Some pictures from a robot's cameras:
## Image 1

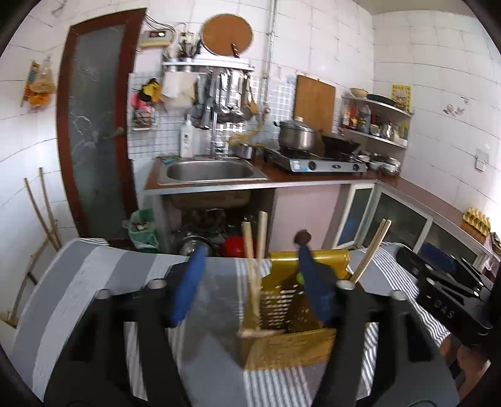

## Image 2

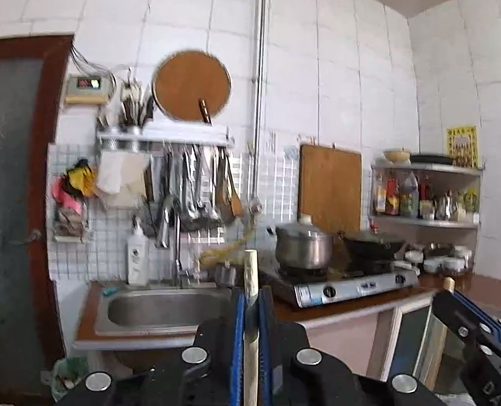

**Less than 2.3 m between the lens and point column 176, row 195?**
Yes

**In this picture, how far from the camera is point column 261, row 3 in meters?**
About 1.450 m

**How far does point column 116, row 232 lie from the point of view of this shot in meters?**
About 1.237 m

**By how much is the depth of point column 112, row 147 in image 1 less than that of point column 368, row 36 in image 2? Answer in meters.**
0.765 m

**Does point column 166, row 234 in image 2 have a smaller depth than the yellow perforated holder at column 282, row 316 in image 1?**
No

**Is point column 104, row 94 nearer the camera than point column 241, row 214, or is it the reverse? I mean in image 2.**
Point column 104, row 94

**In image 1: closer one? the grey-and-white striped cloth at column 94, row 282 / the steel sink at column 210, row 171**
The grey-and-white striped cloth

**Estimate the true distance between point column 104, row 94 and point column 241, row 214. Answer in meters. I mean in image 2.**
About 0.819 m

